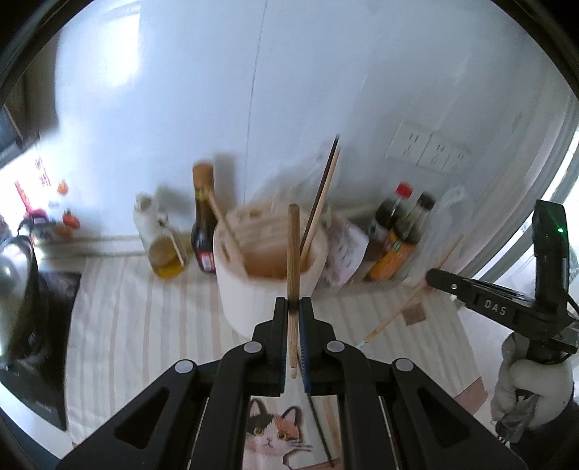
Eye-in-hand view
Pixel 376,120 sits 0.317 m from the camera.
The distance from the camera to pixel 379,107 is 0.296 m.
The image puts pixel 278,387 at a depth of 0.061 m.
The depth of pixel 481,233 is 0.425 m.
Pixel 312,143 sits 0.341 m from the camera.
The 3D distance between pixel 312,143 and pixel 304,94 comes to 0.090 m.
